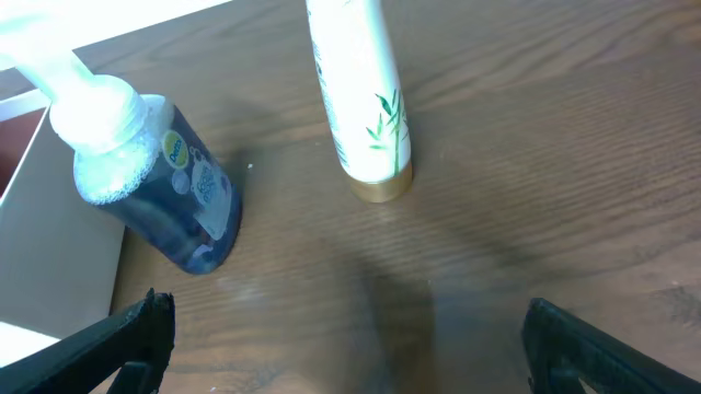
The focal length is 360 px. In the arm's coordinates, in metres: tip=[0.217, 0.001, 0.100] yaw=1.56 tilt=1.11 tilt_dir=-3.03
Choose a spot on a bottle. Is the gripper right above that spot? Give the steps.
Bottle: pixel (356, 69)
Going straight down, the gripper lands: below the picture
Error right in the picture ≈ 0.004 m
Error up in the picture ≈ 0.123 m
Picture right, in the arm's axes = (cos(yaw), sin(yaw)) = (cos(1.56), sin(1.56)) = (0.011, 1.000)
Picture up, in the arm's axes = (-sin(yaw), cos(yaw)) = (-1.000, 0.011)
Move = error right × picture right + error up × picture up = 0.004 × (0.011, 1.000) + 0.123 × (-1.000, 0.011) = (-0.123, 0.005) m
Goal = tip + move = (0.217, 0.001) + (-0.123, 0.005) = (0.094, 0.006) m
Distance to move = √((-0.123)² + 0.005²) = 0.123 m
Lined up (within 0.02 m)? 0.123 ≥ 0.02, so no
